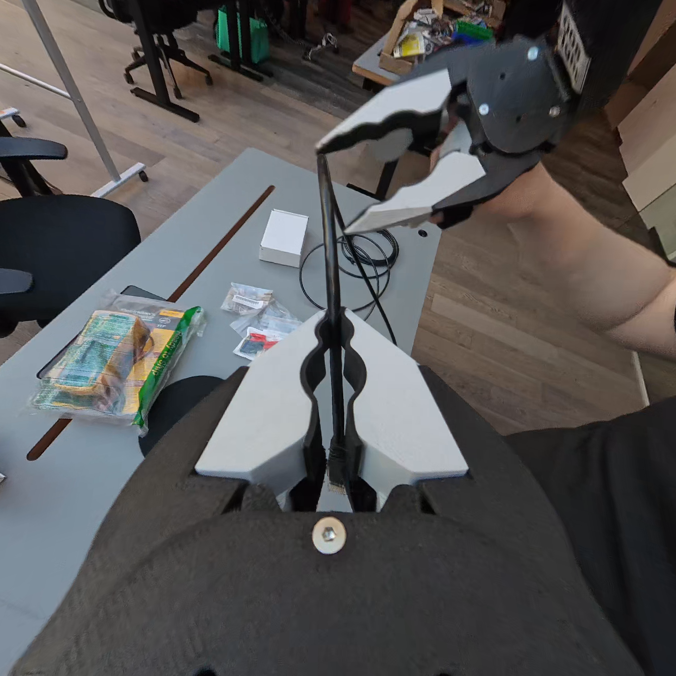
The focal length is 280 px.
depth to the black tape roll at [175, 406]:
55cm
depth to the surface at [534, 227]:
28cm
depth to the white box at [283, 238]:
77cm
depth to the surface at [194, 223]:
80cm
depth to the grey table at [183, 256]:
74cm
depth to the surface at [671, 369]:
203cm
